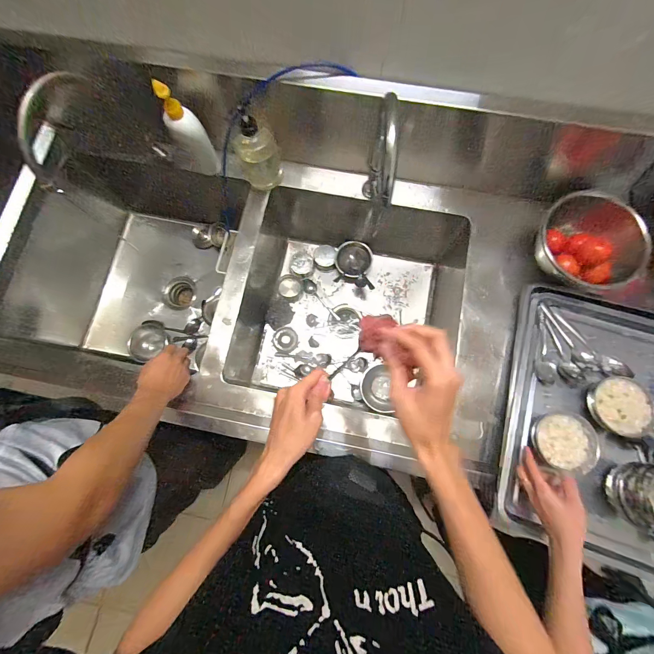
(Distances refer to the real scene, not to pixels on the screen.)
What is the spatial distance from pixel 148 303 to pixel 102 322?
148 millimetres

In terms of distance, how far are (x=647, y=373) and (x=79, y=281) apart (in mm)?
1580

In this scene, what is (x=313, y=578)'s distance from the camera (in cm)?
34.9

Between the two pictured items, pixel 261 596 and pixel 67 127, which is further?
pixel 67 127

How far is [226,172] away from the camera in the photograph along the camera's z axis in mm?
778

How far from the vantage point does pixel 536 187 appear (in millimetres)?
763

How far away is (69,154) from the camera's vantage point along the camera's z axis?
35.47 inches

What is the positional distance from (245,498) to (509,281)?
767 millimetres

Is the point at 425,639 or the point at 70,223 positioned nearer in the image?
the point at 425,639

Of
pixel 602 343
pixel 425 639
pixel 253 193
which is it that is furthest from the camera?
pixel 253 193

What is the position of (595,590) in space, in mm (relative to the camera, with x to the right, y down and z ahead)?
(566, 556, 666)

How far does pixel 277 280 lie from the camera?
100.7 centimetres

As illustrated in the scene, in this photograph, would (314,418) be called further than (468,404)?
No

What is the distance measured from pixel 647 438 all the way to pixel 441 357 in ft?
1.913

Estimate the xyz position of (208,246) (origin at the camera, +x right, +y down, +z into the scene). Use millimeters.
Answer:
(-407, -276, 1080)

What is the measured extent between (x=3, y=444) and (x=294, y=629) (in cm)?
46.6

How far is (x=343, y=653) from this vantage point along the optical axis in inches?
10.63

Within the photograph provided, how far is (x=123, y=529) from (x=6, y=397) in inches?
26.58

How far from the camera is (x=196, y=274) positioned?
3.568 feet

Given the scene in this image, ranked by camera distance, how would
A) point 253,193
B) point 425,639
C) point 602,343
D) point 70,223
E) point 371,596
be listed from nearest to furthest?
point 425,639, point 371,596, point 602,343, point 253,193, point 70,223

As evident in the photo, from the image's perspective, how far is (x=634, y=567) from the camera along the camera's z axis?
2.006 feet

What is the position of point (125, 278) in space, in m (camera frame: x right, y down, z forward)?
(-0.684, -0.166, 1.072)

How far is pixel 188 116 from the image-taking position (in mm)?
666
